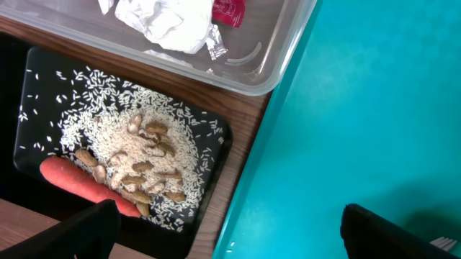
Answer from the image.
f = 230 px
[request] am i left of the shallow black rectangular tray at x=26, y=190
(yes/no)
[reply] No
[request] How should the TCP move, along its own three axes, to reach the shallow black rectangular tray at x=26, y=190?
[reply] 264 mm to the left, then 129 mm down, then 162 mm forward
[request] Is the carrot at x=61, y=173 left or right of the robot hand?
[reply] Left
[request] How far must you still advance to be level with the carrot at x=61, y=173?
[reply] About 156 mm
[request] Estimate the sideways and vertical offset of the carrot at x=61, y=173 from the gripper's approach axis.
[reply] 204 mm to the left, then 96 mm down
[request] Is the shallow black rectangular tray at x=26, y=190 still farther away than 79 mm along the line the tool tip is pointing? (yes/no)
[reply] Yes
